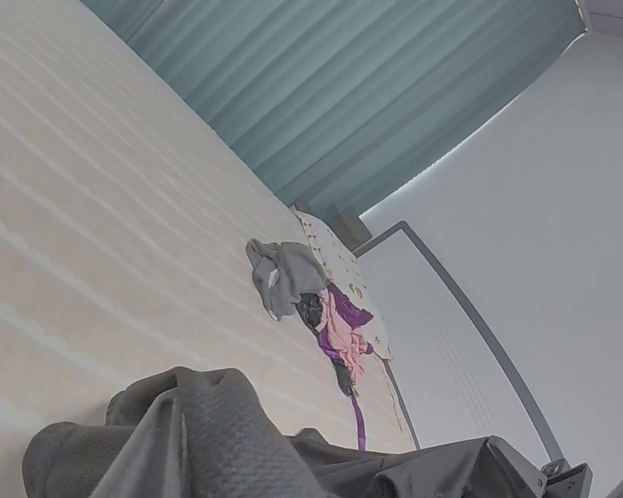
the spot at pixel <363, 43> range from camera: 1.56 m.
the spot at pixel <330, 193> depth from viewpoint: 2.04 m.
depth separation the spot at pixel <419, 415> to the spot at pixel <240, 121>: 0.45 m.
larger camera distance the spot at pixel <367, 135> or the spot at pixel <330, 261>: The spot at pixel <367, 135>.
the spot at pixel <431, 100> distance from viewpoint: 1.84 m.
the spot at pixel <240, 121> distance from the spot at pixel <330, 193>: 0.72 m.
